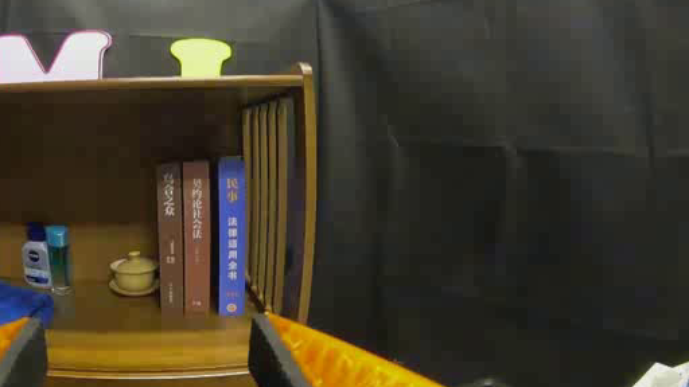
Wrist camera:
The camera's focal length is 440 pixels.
Point to the top shelf, then give the depth in cm.
(80, 86), 37.7 cm

Say the depth of point (433, 327). Tell me briefly.
Point (433, 327) sits about 102.8 cm away.

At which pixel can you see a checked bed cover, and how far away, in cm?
I can't see the checked bed cover here.

In this image, is point (97, 90) over 97 cm away from the camera?
no

